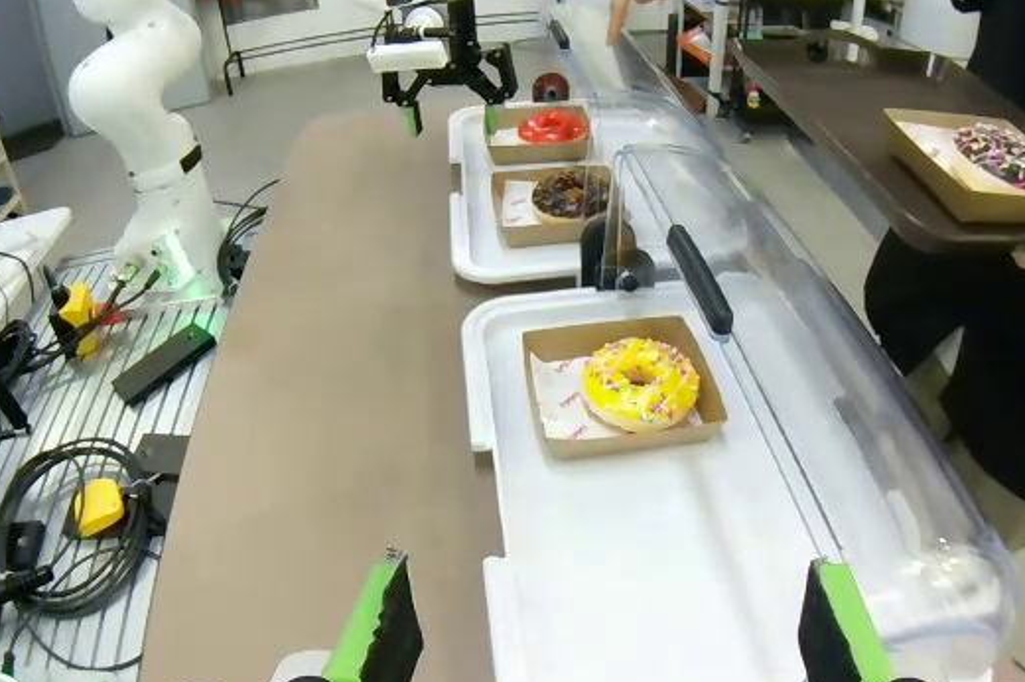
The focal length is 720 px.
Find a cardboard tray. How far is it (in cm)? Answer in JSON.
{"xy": [548, 233], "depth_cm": 75.1}
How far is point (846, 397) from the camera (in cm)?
34.3
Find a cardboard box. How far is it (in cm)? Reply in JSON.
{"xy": [584, 340], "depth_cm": 61.7}
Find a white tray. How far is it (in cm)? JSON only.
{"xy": [645, 586], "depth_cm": 45.9}
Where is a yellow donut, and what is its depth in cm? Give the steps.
Location: (641, 385)
Endpoints: (584, 385), (698, 385)
Span in the image = 698 − 584 = 114 px
Actual span ≈ 9.0 cm
Distance from the camera = focal length × actual span ÷ span in the image = 720 × 9.0 ÷ 114 = 56.8 cm
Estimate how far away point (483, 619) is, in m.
0.451
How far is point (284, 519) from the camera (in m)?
0.507
